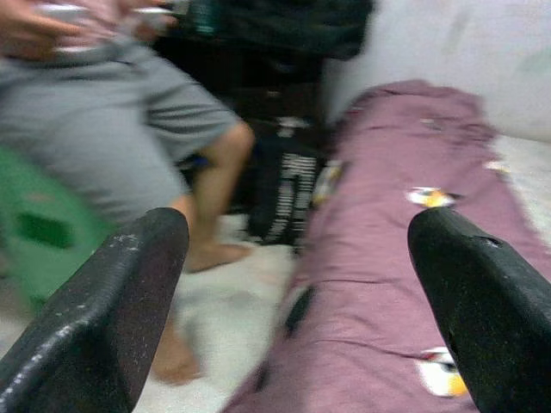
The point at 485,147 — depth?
Roughly 1061 mm.
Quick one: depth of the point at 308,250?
About 849 mm from the camera.
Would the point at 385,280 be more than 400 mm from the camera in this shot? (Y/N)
Y
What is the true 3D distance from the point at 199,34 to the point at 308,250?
Around 810 mm.
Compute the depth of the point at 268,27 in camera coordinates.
Its depth is about 1017 mm.
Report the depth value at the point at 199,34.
Somewhere near 1153 mm.
